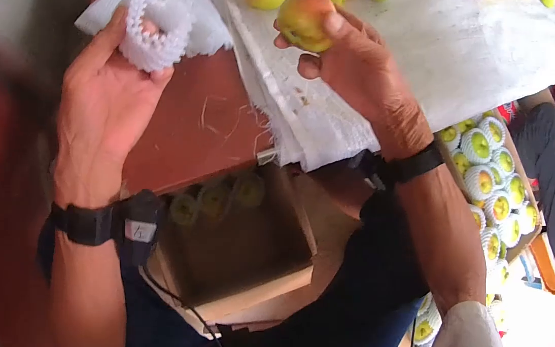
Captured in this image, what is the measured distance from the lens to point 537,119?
552 mm

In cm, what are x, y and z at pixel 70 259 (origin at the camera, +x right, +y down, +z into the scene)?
(-18.5, 7.5, 22.6)

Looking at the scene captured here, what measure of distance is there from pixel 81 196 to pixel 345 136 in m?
0.325

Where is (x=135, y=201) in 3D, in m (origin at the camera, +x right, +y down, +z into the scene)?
(-0.117, 0.022, 0.237)

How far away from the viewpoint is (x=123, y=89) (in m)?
0.247

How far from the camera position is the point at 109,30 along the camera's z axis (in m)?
0.198

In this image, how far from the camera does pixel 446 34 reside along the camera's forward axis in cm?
51.0

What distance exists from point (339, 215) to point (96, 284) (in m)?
0.597

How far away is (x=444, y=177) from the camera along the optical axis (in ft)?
1.029

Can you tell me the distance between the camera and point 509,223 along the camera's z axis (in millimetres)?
612

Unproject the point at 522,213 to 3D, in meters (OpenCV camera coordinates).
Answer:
(0.641, 0.095, 0.619)

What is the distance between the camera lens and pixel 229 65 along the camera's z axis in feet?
1.416

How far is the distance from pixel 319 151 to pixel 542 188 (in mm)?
703

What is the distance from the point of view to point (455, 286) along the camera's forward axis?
300mm

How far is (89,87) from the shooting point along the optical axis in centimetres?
20.4

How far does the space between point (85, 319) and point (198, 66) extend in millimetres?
362

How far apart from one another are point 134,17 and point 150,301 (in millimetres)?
437
